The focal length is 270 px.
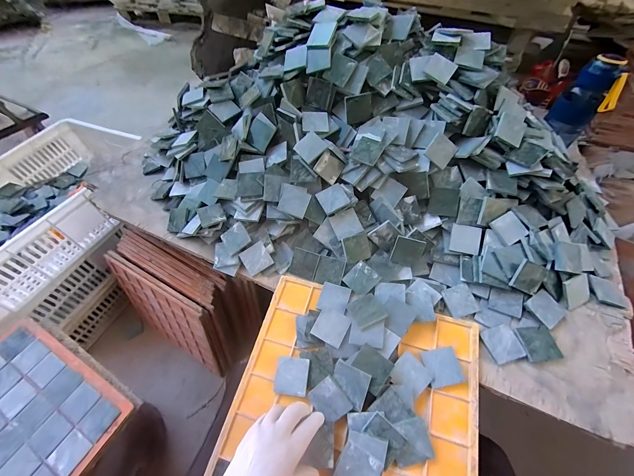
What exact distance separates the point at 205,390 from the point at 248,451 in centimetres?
69.2

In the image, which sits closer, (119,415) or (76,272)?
(119,415)

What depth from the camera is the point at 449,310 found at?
451 millimetres

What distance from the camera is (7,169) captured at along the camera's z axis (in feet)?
2.608

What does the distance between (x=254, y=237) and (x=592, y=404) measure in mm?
565

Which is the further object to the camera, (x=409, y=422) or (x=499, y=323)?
(x=499, y=323)

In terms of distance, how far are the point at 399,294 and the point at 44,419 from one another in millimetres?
639

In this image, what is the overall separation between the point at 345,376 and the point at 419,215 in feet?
0.998

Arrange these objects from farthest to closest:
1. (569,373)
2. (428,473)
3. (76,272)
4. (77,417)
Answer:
1. (76,272)
2. (77,417)
3. (569,373)
4. (428,473)

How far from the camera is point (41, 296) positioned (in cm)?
70.9

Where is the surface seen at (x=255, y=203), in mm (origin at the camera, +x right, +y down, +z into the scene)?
(-118, -67, 526)

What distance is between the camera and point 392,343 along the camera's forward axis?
1.335ft

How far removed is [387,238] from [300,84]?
1.145 feet

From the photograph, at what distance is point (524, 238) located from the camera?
0.460 m

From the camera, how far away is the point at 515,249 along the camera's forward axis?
0.456 meters

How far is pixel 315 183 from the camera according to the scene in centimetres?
52.2

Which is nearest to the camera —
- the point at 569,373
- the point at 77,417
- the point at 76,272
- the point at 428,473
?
the point at 428,473

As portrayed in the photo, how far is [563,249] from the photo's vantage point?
0.452 metres

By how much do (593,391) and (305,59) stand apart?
2.329ft

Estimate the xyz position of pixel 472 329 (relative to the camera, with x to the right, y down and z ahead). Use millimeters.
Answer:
(241, 142, 425)

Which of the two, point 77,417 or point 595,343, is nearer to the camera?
point 595,343

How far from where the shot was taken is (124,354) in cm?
90.0

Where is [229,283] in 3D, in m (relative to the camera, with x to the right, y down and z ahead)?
(-0.221, 0.114, 0.691)
